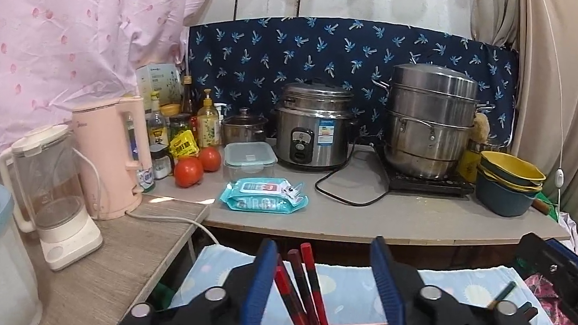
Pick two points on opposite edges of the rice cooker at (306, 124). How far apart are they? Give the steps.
Real size: about 23.0 cm
Edge pixels: (276, 124), (350, 125)
Size in pixels = sqrt((350 - 276)^2 + (125 - 124)^2) = 74 px
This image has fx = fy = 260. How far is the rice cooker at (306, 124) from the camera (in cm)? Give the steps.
Distance from the camera = focal length * real size / size in pixels = 260 * 23.0 / 74 = 80.8 cm
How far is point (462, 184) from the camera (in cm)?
73.6
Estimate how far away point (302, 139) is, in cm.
77.5
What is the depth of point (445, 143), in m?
0.68
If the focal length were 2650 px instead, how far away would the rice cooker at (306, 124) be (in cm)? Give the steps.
Distance from the camera = focal length * real size / size in pixels = 2650 * 23.0 / 74 = 823.6 cm
